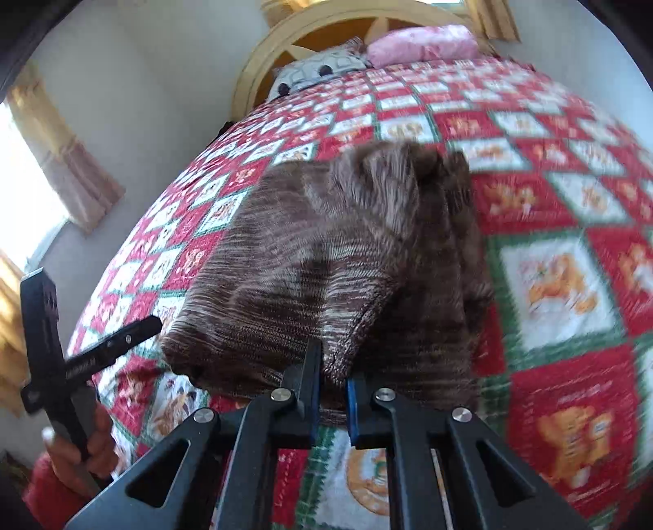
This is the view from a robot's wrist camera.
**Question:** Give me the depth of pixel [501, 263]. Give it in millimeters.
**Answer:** 132 millimeters

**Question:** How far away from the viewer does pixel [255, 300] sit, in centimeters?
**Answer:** 13.3 centimeters

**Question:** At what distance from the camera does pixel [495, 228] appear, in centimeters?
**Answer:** 15.2 centimeters

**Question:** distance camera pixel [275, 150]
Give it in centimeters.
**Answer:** 43.5 centimeters

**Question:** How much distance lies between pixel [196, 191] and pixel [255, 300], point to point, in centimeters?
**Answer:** 50.2 centimeters

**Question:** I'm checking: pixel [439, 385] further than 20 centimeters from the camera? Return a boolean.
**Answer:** False

